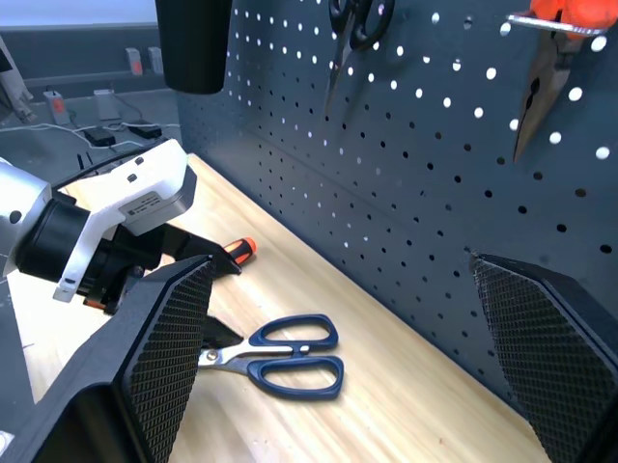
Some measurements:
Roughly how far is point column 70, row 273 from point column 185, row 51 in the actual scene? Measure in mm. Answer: about 257 mm
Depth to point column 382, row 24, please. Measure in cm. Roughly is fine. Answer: about 29 cm
